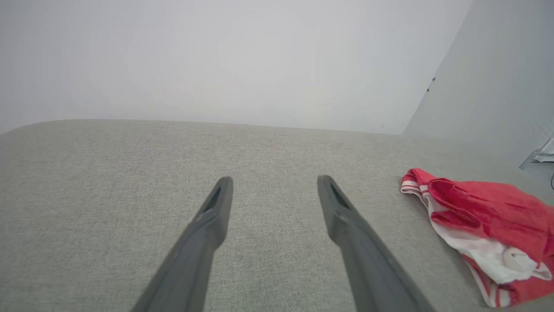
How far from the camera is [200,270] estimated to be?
64mm

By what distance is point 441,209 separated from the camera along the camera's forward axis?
0.251 m

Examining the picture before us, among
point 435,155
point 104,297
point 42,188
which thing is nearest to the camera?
point 104,297

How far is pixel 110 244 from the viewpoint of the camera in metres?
0.185

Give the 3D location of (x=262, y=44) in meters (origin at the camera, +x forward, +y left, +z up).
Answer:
(0.525, 0.034, 0.260)

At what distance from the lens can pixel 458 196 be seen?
24.5 cm

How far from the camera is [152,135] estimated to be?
348 mm

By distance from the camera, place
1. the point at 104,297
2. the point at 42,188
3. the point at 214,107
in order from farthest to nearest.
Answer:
the point at 214,107 → the point at 42,188 → the point at 104,297

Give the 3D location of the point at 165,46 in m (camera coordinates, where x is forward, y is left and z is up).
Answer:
(0.481, 0.255, 0.236)

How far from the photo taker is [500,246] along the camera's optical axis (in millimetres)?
221

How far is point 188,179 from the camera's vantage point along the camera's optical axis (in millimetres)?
265

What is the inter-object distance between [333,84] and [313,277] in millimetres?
553

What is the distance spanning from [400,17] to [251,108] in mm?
477

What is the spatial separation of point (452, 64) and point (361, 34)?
36.3 cm

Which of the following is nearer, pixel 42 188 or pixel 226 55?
pixel 42 188

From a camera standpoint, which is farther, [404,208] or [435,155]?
[435,155]

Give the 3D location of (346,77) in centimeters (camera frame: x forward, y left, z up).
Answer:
(62.5, -20.8, 21.1)

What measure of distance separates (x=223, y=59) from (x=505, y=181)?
650 mm

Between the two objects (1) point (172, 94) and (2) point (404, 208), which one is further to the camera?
(1) point (172, 94)

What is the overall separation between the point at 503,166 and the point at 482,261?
407mm

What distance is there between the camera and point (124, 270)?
0.170 metres

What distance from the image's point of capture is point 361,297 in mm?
61

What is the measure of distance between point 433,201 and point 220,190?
0.916 ft
